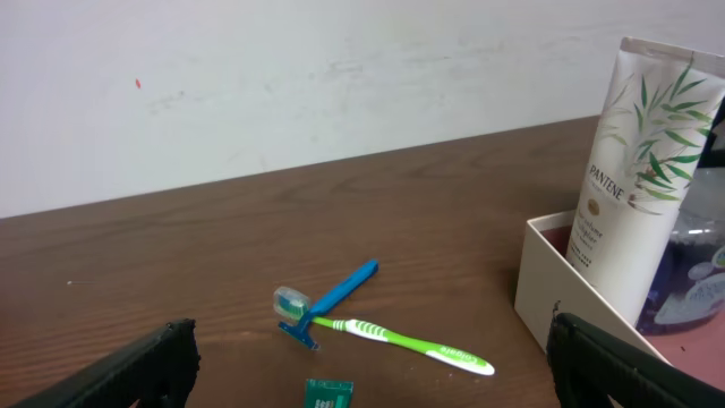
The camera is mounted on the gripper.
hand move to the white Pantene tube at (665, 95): Right: 143 mm, then up: 43 mm, then forward: 108 mm.
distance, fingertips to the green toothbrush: 238 mm.
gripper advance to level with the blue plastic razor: 201 mm.
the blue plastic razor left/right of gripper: Left.
